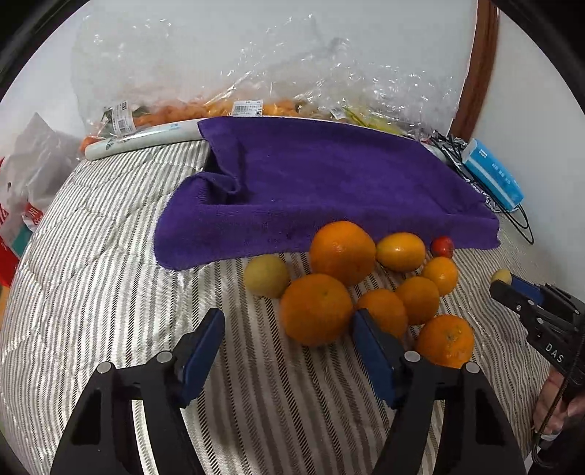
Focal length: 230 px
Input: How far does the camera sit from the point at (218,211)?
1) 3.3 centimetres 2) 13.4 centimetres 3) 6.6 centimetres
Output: 2
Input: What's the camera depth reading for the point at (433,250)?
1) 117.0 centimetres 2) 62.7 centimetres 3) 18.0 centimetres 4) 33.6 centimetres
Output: 3
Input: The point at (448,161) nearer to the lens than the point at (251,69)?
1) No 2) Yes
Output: 1
